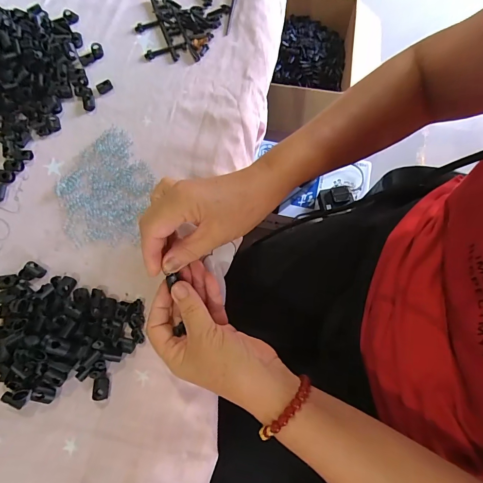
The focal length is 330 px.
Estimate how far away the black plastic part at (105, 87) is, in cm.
43.8
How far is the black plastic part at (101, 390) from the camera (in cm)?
32.0
